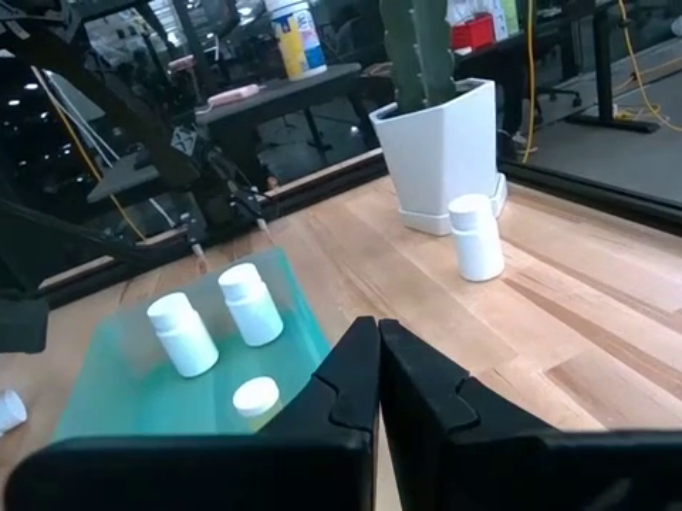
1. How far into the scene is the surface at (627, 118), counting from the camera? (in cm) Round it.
The camera is 316 centimetres from the surface at (627, 118).
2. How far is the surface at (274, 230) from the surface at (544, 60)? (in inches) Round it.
142 inches
